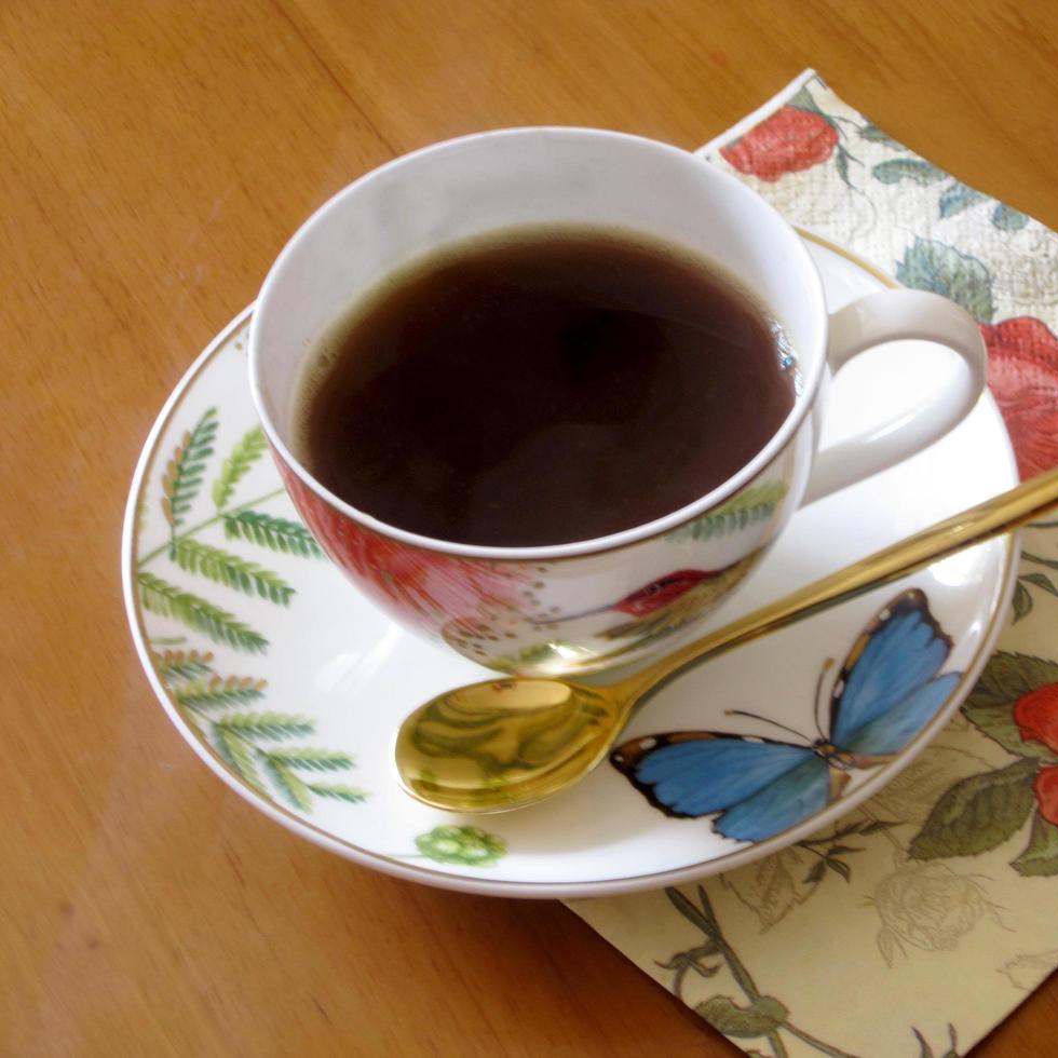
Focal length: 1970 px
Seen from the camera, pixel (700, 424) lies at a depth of 32.6 cm.
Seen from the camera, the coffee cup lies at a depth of 28.7 cm.
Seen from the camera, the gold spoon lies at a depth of 31.6 cm.
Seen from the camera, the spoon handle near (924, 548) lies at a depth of 32.2 cm.
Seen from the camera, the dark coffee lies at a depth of 33.2 cm.
